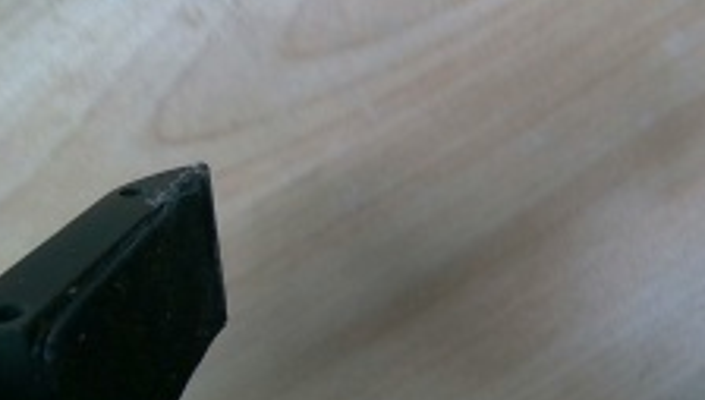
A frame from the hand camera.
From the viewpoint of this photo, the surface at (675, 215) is 119 millimetres away.
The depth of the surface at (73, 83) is 130 millimetres.
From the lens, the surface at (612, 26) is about 114 millimetres away.
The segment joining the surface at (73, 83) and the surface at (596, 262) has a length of 100 millimetres.
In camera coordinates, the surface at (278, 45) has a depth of 123 millimetres.
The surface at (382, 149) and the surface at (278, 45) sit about 26 millimetres from each other.
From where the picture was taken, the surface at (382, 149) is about 125 millimetres away.
